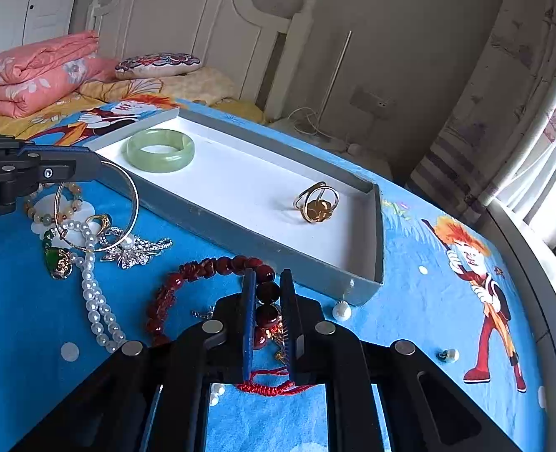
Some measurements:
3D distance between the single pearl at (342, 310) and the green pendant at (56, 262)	202 mm
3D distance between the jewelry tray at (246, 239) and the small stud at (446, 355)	196 mm
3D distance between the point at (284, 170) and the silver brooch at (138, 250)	207 mm
